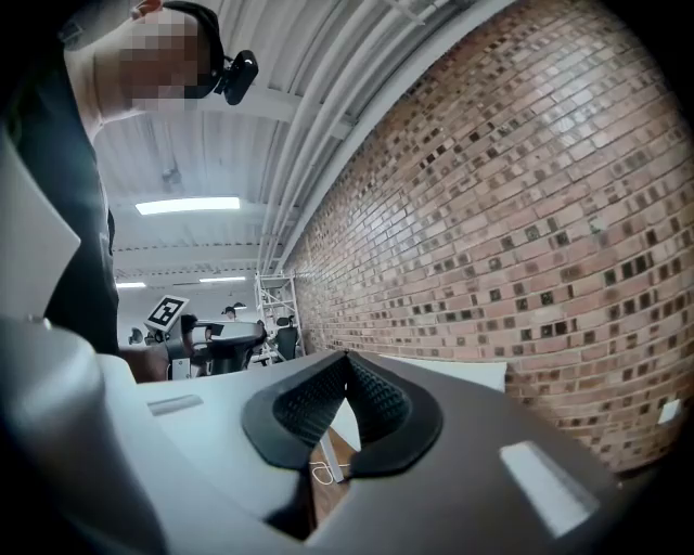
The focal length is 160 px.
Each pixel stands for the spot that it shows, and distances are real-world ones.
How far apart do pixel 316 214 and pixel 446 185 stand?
5.096ft

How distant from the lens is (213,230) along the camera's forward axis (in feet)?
8.485

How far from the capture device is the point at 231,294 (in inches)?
163.32

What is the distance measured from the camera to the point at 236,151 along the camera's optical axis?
4.495ft

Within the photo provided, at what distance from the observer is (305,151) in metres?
1.240

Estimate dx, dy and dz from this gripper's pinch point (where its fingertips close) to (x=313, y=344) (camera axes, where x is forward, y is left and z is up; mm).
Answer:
(2077, 482, -945)

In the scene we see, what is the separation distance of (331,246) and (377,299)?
787 millimetres

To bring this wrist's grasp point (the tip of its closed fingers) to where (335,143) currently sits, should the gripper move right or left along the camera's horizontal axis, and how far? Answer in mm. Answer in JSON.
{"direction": "left", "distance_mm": 129}

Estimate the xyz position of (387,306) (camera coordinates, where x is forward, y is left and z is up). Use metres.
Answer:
(1.037, -0.254, -0.212)

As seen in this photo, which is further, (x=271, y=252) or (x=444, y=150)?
(x=271, y=252)

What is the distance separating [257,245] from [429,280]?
3.882 m

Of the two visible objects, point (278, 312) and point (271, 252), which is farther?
point (271, 252)

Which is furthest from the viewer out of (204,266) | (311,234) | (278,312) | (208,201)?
(204,266)

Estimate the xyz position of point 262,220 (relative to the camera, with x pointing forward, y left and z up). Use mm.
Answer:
(2699, 1548, 959)

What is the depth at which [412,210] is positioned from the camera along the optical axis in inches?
33.16

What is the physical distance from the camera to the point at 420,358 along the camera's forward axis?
83.1cm

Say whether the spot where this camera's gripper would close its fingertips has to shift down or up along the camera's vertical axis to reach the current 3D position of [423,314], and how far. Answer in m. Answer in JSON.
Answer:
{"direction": "down", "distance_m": 0.169}

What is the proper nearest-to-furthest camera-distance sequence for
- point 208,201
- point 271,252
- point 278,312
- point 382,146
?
1. point 382,146
2. point 208,201
3. point 278,312
4. point 271,252

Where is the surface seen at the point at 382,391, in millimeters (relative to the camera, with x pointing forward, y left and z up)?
(73, -17, -61)

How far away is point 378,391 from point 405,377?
1.6 cm

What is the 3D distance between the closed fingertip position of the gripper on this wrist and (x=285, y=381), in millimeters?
45

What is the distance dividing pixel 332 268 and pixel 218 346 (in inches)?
57.35

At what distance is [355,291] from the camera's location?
1.327 meters

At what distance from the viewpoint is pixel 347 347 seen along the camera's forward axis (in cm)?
146.3

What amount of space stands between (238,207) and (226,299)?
3730mm

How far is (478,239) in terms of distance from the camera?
1.883ft

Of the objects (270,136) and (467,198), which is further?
(270,136)
